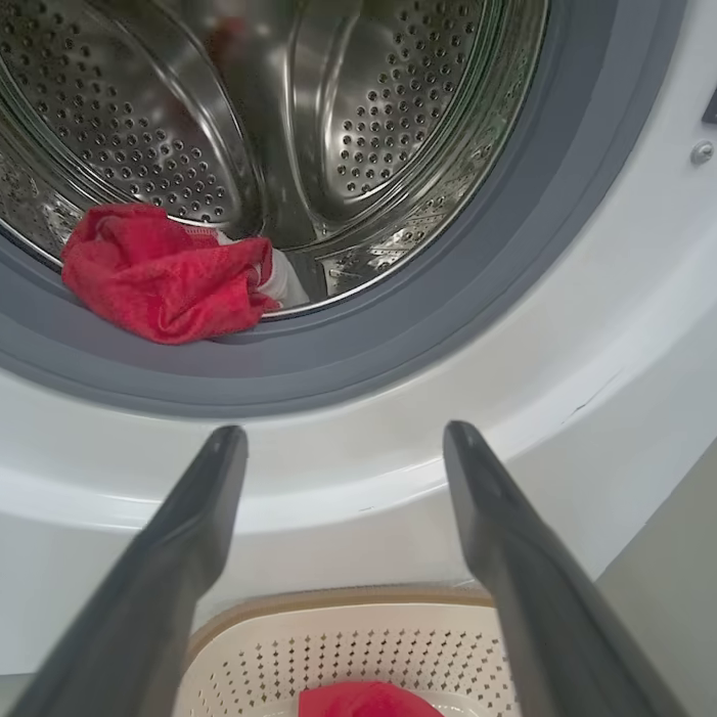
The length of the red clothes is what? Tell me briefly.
Probably 4.8 in.

